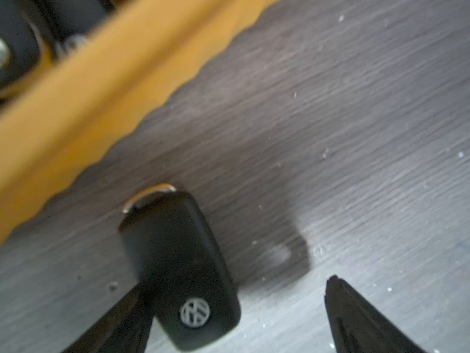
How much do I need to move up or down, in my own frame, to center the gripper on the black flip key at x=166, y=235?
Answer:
up: 3.4 cm
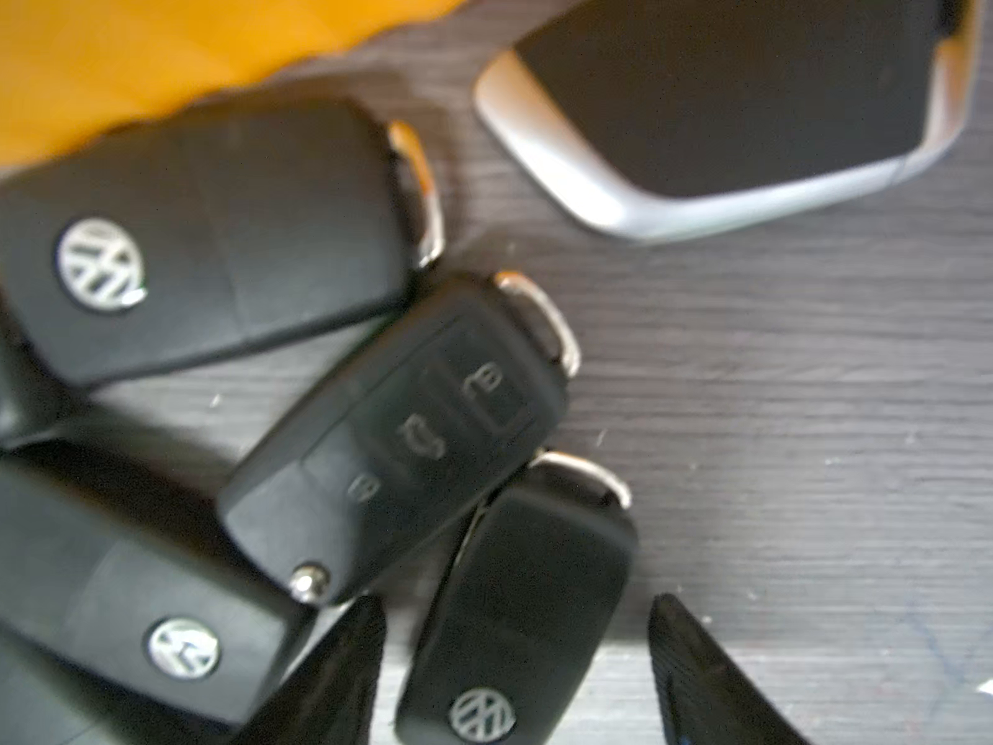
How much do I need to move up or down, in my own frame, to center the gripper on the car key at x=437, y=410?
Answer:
up: 5.3 cm
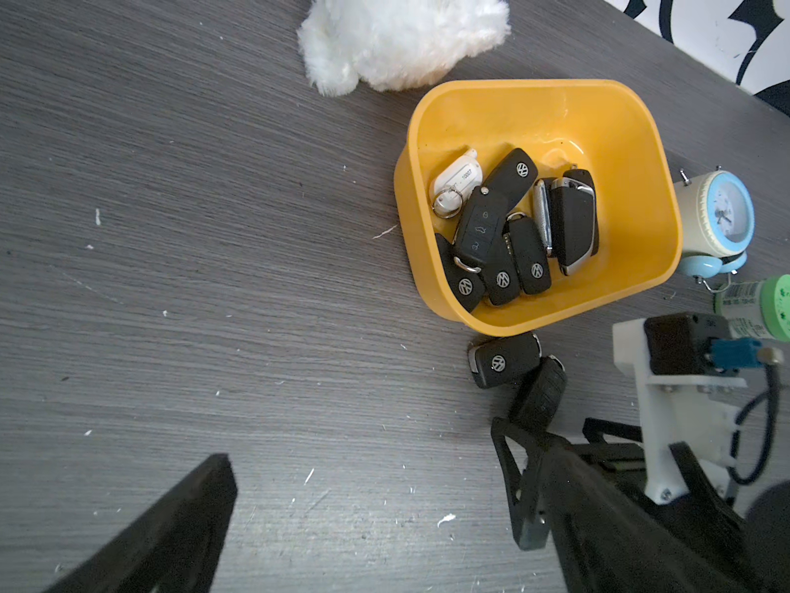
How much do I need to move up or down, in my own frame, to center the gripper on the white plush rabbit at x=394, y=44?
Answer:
up: 12.4 cm
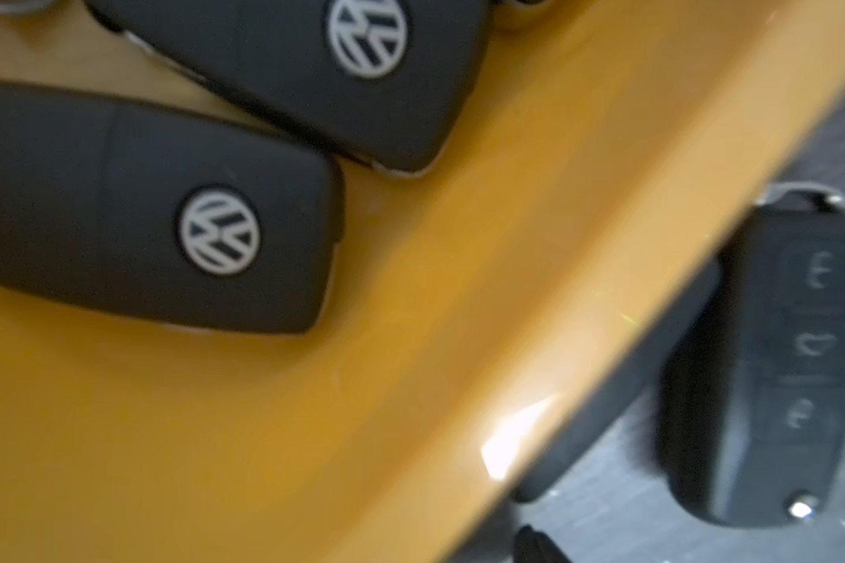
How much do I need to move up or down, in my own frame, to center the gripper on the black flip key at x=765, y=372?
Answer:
up: 4.8 cm
